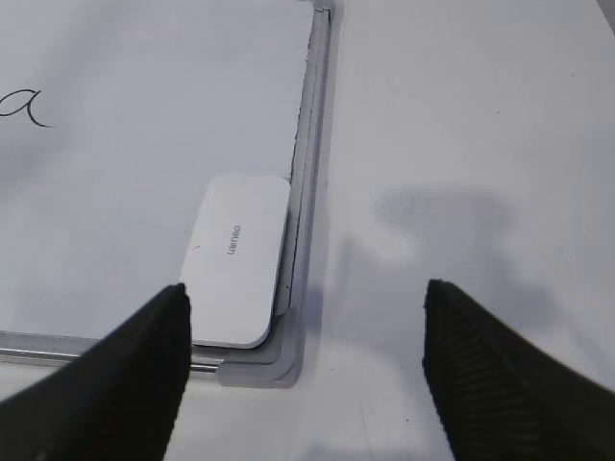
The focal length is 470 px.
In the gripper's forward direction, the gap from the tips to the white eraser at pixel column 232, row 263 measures 162 millimetres.
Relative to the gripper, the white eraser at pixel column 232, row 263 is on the left.
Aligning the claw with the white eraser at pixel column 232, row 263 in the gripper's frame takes 44 millimetres left and 81 millimetres down.
